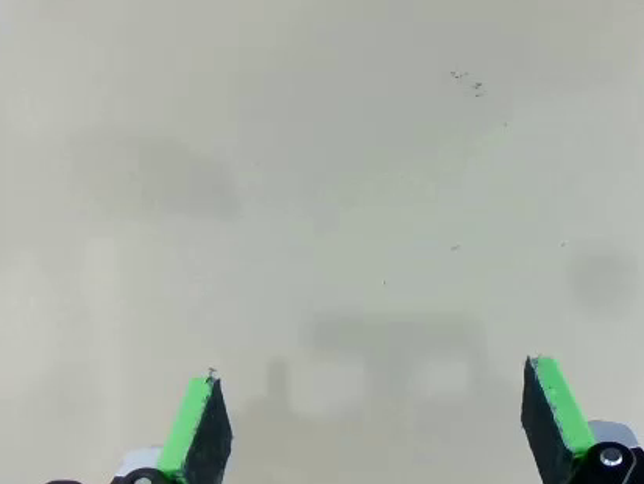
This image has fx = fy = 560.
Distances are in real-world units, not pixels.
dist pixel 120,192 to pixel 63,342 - 7.9cm
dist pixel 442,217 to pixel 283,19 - 13.4cm
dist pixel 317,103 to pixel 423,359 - 13.7cm
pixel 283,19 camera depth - 28.0cm
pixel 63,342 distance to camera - 25.2cm
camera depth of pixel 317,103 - 27.5cm
